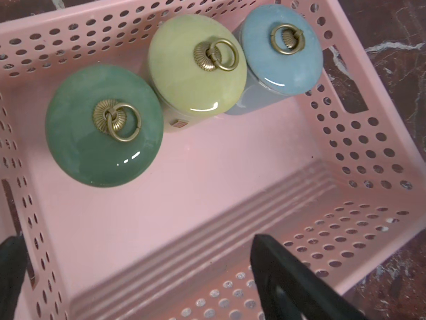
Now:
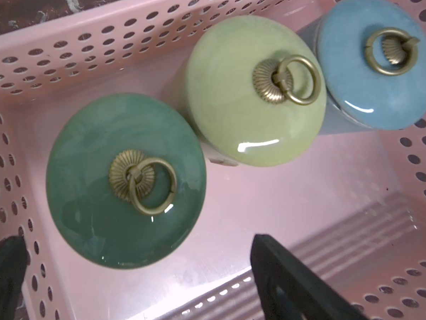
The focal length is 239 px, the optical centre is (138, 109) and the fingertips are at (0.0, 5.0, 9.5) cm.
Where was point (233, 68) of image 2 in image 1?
[180, 46]
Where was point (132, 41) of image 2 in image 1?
[109, 35]
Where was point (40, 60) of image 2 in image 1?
[37, 45]
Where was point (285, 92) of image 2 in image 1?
[214, 61]
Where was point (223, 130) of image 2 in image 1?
[174, 90]
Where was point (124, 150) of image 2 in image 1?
[104, 98]
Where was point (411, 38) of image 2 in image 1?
[298, 30]
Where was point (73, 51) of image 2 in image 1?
[64, 39]
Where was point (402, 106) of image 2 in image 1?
[298, 77]
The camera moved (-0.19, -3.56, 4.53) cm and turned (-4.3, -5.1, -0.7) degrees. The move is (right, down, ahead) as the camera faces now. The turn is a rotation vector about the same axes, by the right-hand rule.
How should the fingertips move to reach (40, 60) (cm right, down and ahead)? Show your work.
Same point in image 1: (37, 45)
Lens distortion: small
With the camera's turn undone = (37, 45) rotated by (4.3, 5.1, 0.7) degrees = (60, 27)
Shift in y = 27 - 60 = -33 px
Pixels from centre = 27 - 109 = -82 px
Depth = (focal length · move down - pixels from centre · move ahead) / shift = (239 · (-3.56) - (-82) · 4.53) / (-33) = (-850.84 - (-371.46)) / (-33) = -479.38 / (-33) = 14.5 cm
Right of the camera ≈ -5.9 cm
Down from the camera ≈ -2.8 cm
From the fingertips = (right, down, depth) - fingertips = (-5.9, -2.8, 14.5) - (0.0, 5.0, 9.5) = (-5.9, -7.8, 5.0) cm
Between the fingers? no
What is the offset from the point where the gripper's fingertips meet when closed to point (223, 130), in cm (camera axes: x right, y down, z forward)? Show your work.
Same point in image 1: (174, 90)
Lens distortion: small
With the camera's turn undone = (174, 90) rotated by (4.3, 5.1, 0.7) degrees = (197, 72)
Shift in y = 72 - 130 = -58 px
Pixels from centre = 72 - 109 = -37 px
Depth = (focal length · move down - pixels from centre · move ahead) / shift = (239 · (-3.56) - (-37) · 4.53) / (-58) = (-850.84 - (-167.61)) / (-58) = -683.23 / (-58) = 11.8 cm
Right of the camera = (x - centre x) · depth / focal length = (223 - 138) · 11.8 / 239 = 4.2 cm
Down from the camera = (y - centre y) · depth / focal length = (130 - 109) · 11.8 / 239 = 1.0 cm
From the fingertips = (right, down, depth) - fingertips = (4.2, 1.0, 11.8) - (0.0, 5.0, 9.5) = (4.2, -4.0, 2.3) cm
Between the fingers? no
